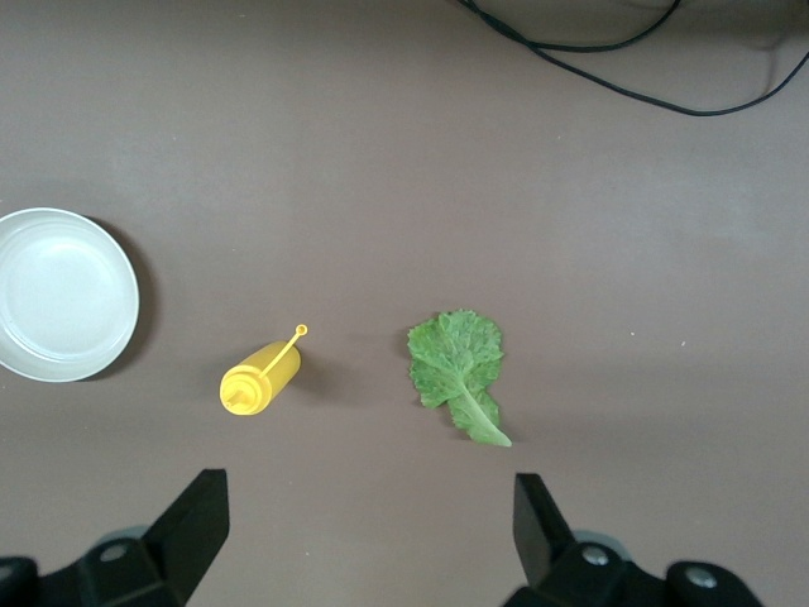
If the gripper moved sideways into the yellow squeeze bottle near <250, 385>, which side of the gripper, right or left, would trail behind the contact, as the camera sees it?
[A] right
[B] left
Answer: A
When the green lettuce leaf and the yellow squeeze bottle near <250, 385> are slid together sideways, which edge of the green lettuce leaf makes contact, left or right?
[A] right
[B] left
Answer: B
